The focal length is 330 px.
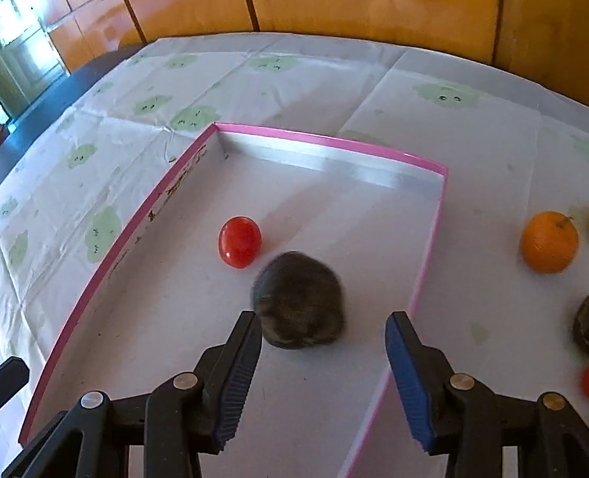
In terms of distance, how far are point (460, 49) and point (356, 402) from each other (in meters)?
0.398

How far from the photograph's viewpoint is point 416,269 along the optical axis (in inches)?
7.03

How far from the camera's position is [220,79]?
1.186ft

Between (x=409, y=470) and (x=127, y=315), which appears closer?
(x=409, y=470)

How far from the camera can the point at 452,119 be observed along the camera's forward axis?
0.815 feet

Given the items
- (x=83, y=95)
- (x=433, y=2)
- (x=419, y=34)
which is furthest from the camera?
(x=83, y=95)

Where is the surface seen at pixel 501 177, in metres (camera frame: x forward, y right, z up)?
(0.207, 0.156, 0.046)

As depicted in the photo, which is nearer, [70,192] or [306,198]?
[306,198]

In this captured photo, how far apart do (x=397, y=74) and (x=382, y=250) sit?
0.712 feet

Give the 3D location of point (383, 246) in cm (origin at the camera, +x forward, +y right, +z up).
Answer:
(19.2, 5.4, -0.4)

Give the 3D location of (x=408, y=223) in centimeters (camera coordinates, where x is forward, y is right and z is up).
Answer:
(19.6, 7.2, 1.0)

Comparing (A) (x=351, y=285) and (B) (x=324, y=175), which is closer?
(A) (x=351, y=285)

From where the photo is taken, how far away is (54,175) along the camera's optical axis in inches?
13.99

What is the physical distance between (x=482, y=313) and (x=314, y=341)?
9.8 cm

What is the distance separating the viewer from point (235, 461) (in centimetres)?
14.1

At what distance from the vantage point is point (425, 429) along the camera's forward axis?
63mm

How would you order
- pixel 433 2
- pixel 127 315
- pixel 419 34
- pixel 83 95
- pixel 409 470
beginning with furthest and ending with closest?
pixel 83 95
pixel 419 34
pixel 433 2
pixel 127 315
pixel 409 470

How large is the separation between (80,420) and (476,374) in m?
0.175

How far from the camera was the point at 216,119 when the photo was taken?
30.8cm

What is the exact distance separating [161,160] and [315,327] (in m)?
0.233

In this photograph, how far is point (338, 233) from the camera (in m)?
0.203

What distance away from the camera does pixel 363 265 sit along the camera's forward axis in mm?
188

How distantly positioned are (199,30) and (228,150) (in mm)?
440
